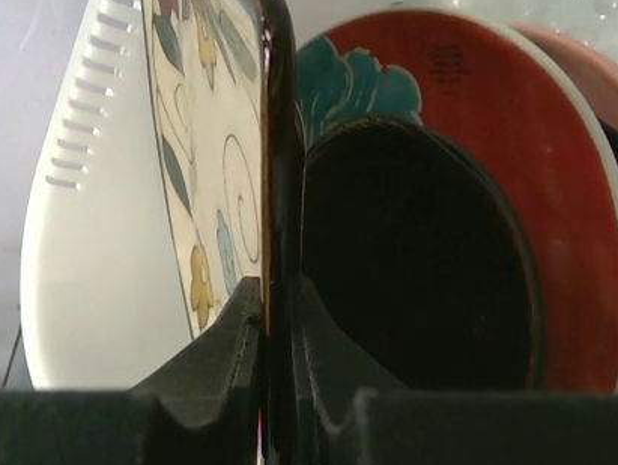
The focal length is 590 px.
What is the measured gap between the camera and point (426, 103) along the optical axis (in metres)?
0.23

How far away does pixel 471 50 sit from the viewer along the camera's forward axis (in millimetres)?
209

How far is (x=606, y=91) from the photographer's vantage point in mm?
222

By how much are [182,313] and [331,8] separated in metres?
0.20

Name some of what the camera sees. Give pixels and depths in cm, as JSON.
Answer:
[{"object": "teal-and-red round plate", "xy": [524, 133], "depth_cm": 19.6}, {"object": "dark round plate", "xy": [418, 253], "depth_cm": 21.6}]

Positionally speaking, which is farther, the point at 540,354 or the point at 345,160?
the point at 345,160

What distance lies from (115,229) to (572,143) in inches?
9.73

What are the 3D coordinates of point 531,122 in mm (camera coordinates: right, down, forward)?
(72, -36, 193)

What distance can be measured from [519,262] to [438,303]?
31 mm

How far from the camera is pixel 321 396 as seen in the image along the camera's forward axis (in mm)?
76

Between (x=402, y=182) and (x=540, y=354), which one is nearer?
(x=540, y=354)

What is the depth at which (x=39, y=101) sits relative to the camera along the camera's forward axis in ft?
2.20

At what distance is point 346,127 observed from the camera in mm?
235

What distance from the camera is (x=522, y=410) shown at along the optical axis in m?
0.03

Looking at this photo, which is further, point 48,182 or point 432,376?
point 48,182

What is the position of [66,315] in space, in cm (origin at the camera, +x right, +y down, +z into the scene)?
(-13.5, 4.6, 32.4)

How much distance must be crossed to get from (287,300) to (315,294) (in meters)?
0.02

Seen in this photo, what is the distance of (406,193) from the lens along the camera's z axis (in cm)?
22.0
